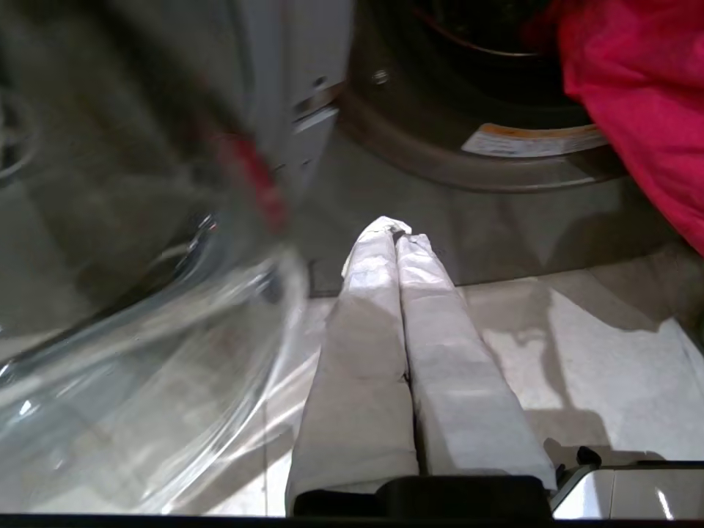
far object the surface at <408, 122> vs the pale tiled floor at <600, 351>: the pale tiled floor at <600, 351>
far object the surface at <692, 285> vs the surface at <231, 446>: the surface at <692, 285>
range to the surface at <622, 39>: 45.6 cm
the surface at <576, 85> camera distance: 49.0 cm
